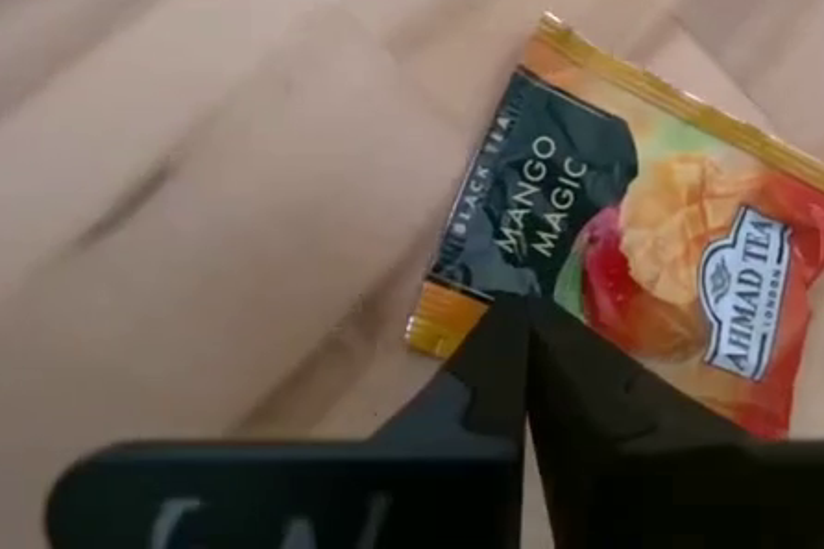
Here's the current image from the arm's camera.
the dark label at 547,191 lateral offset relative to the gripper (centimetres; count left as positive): -0.3
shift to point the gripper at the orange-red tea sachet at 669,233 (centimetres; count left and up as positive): -2.6, 1.7
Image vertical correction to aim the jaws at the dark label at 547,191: up
